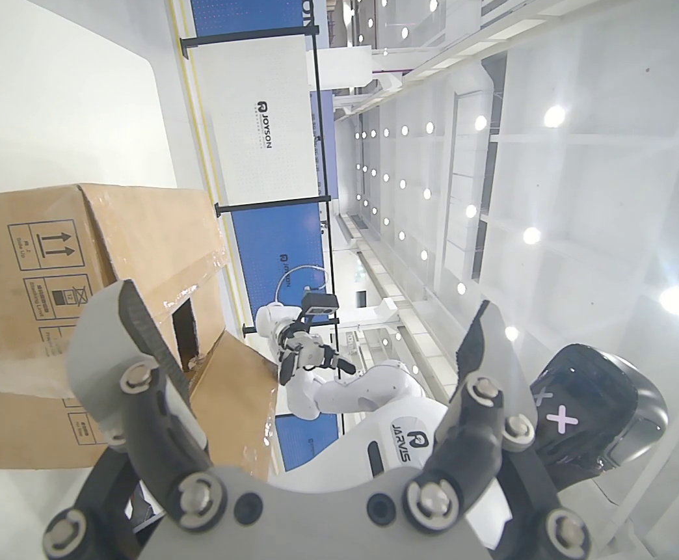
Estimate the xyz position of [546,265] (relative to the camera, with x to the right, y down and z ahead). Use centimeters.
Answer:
(294.5, -21.3, 452.3)

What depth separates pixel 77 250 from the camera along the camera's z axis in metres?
0.196

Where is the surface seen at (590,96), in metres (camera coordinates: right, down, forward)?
(2.913, -2.123, 3.607)

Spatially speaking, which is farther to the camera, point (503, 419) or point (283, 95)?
point (283, 95)

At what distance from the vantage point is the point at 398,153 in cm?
704.3

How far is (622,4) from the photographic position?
3074mm

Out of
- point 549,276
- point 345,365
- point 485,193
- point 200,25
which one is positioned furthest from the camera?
point 485,193

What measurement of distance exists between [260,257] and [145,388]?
11.175ft

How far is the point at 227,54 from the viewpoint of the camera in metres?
2.524

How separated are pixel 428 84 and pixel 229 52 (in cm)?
462.4

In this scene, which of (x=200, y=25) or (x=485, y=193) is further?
(x=485, y=193)

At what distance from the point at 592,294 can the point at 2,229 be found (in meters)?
5.187

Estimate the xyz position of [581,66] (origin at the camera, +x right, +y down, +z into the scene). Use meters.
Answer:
(2.831, -2.495, 3.623)

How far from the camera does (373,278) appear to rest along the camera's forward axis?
7.372 metres

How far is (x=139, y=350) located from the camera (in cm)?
9.1

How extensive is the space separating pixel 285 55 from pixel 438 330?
5.657 metres

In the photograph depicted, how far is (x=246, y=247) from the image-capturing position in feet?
10.887

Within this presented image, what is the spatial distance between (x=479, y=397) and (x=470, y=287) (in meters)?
6.246

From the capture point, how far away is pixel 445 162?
5.768 meters

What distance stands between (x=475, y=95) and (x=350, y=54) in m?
2.102

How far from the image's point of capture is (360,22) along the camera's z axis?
6.436 metres

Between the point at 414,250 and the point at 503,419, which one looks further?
the point at 414,250

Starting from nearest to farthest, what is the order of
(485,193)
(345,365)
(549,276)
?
(345,365), (549,276), (485,193)
